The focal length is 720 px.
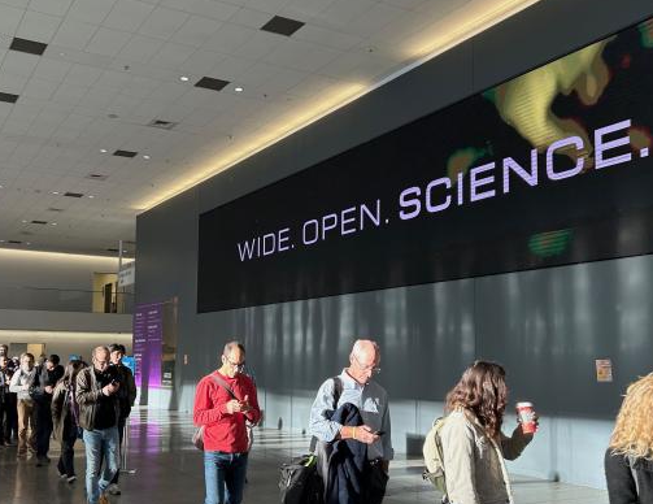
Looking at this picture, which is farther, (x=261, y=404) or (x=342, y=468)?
(x=261, y=404)

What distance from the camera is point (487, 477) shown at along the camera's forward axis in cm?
297

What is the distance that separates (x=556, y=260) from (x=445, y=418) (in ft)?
21.3

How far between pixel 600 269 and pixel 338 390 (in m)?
5.71

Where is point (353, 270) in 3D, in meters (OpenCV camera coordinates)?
(0.47, 0.34, 12.82)

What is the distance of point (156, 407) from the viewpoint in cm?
2082

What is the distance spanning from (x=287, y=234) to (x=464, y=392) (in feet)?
39.2

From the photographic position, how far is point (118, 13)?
10.2m

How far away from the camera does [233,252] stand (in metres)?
17.1

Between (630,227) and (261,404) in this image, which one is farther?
(261,404)

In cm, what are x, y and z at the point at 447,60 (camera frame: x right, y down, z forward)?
(180, -287, 1125)

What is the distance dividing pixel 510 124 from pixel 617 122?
1.60 m

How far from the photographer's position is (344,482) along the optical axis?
3.68 metres

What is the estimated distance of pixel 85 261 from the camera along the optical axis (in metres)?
34.3

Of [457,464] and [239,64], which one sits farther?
[239,64]

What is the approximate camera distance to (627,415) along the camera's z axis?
2894 mm

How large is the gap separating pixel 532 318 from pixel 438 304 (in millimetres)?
1844

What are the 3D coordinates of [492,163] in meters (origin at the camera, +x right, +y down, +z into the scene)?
(2.23, -1.19, 10.05)

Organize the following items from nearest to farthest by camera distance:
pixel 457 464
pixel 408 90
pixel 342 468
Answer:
pixel 457 464
pixel 342 468
pixel 408 90

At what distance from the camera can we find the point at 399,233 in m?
11.7

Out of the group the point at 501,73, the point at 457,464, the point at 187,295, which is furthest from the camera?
the point at 187,295

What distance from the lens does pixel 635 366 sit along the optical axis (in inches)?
316

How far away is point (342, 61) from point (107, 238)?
19.0 metres
